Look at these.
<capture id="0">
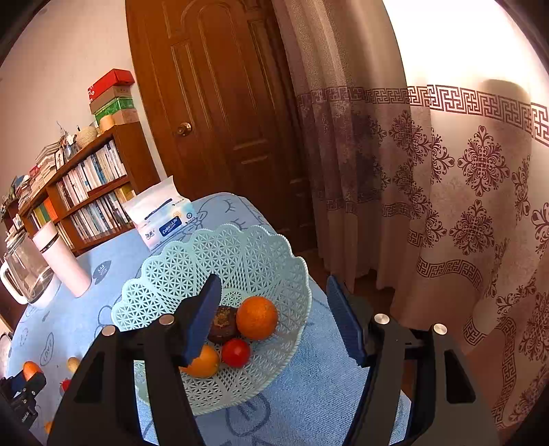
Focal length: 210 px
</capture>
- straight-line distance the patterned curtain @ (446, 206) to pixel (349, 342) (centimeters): 42.2
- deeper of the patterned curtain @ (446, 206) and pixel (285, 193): pixel (285, 193)
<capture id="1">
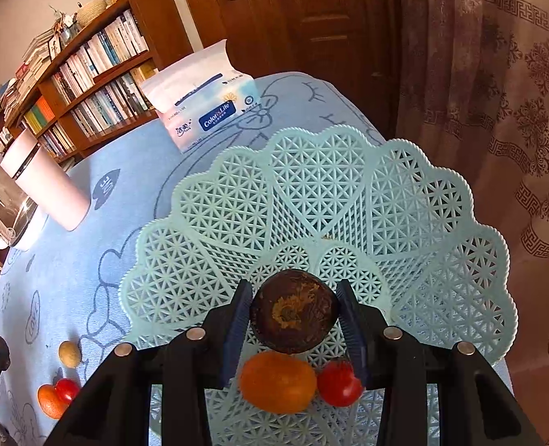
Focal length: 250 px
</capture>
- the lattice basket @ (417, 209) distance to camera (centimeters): 13.5
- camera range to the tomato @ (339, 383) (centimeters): 10.2
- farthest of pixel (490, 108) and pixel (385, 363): pixel (490, 108)
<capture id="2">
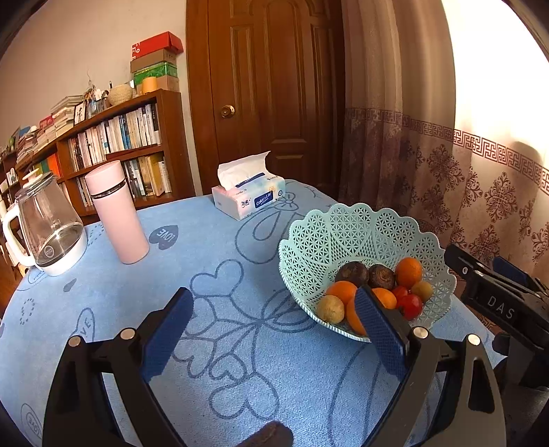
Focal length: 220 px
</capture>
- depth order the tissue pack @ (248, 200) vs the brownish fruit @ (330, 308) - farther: tissue pack
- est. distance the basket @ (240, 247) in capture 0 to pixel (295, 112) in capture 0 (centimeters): 94.9
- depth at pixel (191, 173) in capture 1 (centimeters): 26.0
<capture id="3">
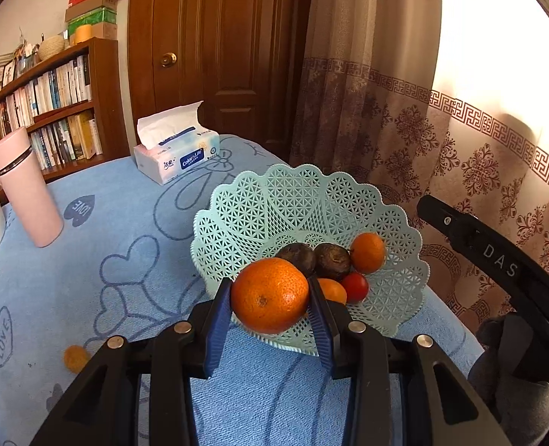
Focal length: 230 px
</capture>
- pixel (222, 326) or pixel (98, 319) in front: pixel (222, 326)
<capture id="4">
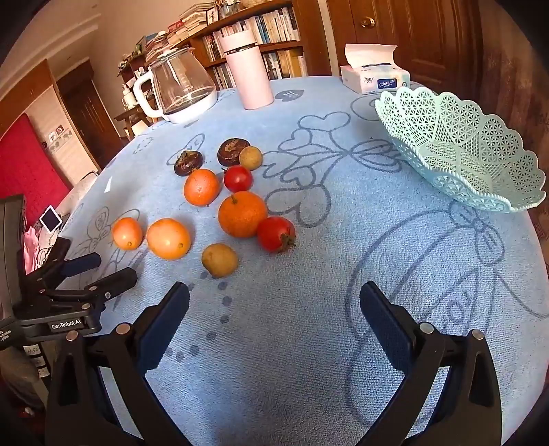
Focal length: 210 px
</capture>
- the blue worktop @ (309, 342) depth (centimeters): 11.1
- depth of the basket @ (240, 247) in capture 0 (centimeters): 25.3
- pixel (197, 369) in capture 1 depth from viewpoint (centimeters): 6.7
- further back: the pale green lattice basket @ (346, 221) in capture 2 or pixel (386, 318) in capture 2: pale green lattice basket @ (346, 221) in capture 2
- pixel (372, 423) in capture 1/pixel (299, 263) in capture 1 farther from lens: pixel (299, 263) in capture 1
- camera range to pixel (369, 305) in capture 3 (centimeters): 18.8
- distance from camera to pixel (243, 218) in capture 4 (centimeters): 15.6
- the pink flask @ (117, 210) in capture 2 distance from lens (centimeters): 25.6
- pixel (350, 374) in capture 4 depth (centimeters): 9.2
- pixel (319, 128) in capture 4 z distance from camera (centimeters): 25.8
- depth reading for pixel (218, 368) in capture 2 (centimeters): 16.7
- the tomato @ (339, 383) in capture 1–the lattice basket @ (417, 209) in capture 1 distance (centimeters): 10.9
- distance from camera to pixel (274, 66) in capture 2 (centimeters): 88.8
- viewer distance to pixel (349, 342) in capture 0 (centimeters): 7.3
